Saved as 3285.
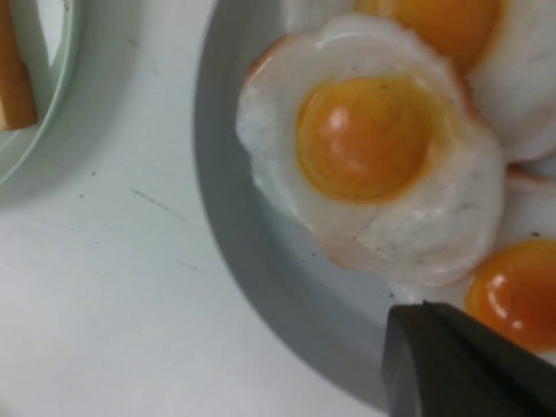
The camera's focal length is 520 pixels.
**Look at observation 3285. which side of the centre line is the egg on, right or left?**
Right.

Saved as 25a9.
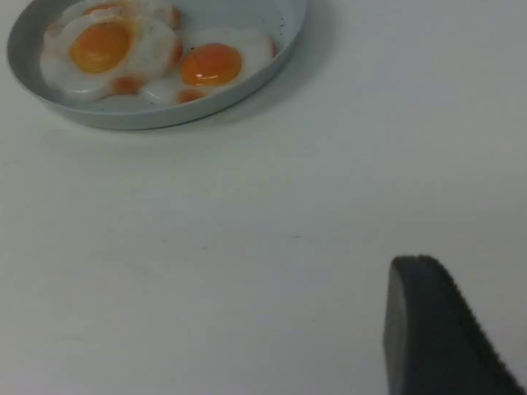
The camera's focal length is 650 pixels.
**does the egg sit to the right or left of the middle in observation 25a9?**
Left.

